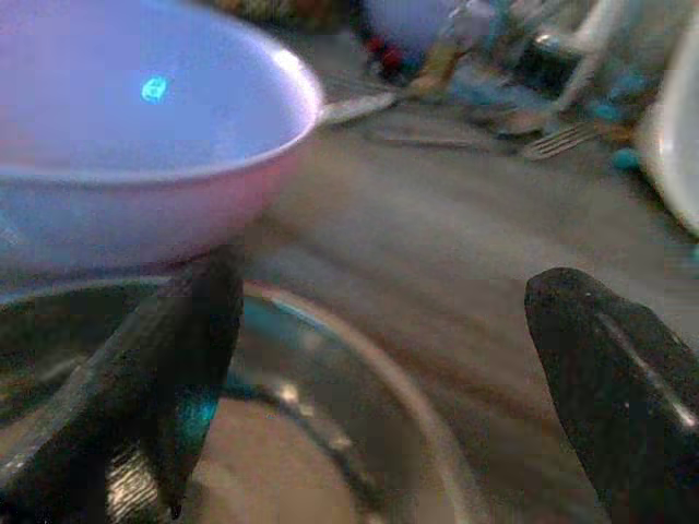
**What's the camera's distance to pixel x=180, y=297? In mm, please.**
Approx. 73 millimetres

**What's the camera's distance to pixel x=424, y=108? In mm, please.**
Approx. 341 millimetres

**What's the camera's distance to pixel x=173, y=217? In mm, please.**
Approx. 108 millimetres

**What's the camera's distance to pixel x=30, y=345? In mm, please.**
Approx. 106 millimetres

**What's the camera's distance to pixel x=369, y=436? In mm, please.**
Approx. 117 millimetres

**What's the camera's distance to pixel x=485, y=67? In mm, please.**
Approx. 413 millimetres

